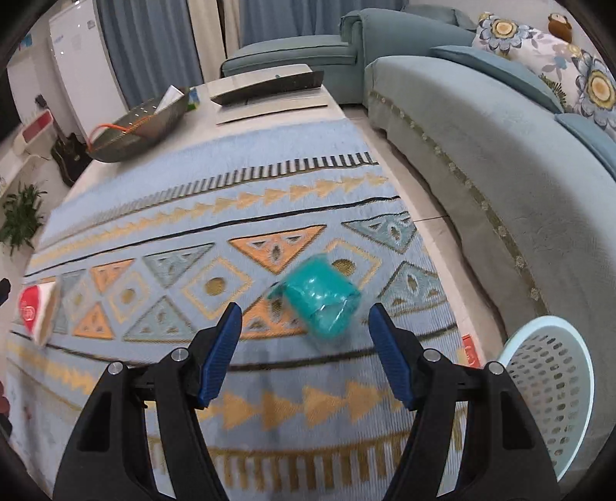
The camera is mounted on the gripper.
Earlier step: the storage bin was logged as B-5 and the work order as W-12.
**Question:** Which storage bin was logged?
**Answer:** The storage bin was logged as B-5.

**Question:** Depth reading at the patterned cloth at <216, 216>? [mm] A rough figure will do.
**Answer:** About 223 millimeters

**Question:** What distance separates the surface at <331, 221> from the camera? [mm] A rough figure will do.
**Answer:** About 205 millimeters

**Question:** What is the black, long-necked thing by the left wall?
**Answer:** A guitar

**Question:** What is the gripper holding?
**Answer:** Nothing yet

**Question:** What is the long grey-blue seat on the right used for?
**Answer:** Sitting on

